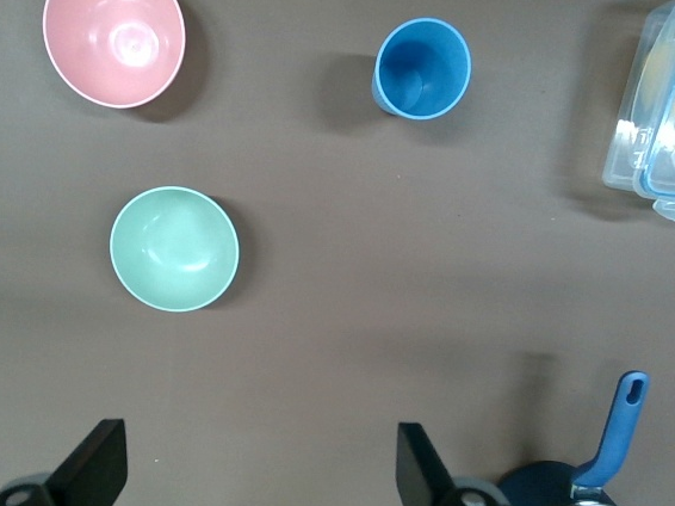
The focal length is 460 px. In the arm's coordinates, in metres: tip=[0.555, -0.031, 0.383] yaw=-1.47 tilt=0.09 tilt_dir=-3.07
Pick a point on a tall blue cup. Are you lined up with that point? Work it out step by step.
Tall blue cup: at (421, 76)
Going straight down, the gripper lands at: (284, 247)
Offset right in the picture ~ 0.152 m
Offset up in the picture ~ 0.187 m
Picture right, in the arm's axes = (cos(yaw), sin(yaw)) = (cos(-1.47), sin(-1.47)) = (0.101, -0.995)
Picture up, in the arm's axes = (-sin(yaw), cos(yaw)) = (0.995, 0.101)
Move = offset right * picture right + offset up * picture up = 0.152 * (0.101, -0.995) + 0.187 * (0.995, 0.101) = (0.201, -0.132) m
New position = tip + move = (0.555, -0.031) + (0.201, -0.132) = (0.756, -0.163) m
Length of the move = sqrt(0.201**2 + (-0.132)**2) = 0.240 m
Lined up (within 0.02 m)? 0.240 >= 0.02, so no
